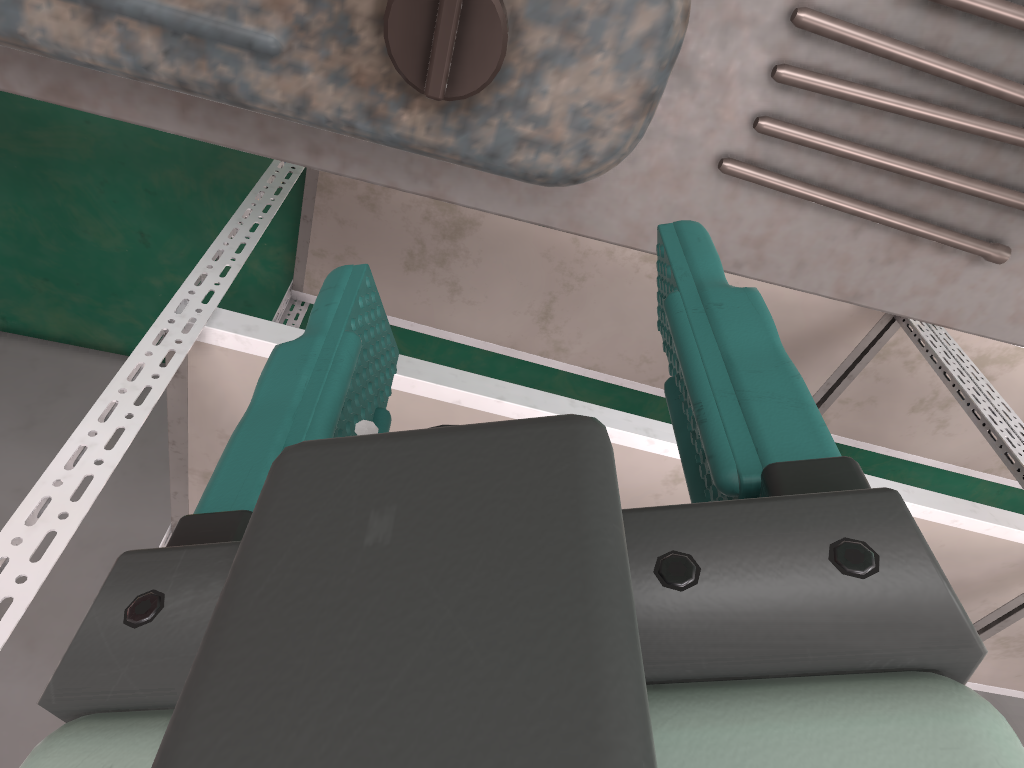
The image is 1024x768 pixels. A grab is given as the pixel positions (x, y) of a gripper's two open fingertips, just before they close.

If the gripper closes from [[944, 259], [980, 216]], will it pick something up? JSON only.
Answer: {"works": false, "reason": "off_balance"}

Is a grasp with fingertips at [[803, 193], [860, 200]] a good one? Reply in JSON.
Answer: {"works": false, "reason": "too_narrow"}

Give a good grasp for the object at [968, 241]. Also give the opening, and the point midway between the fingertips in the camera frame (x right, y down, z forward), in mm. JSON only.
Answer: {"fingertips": [[850, 230], [883, 184]], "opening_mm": 31, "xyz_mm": [213, -106, 385]}

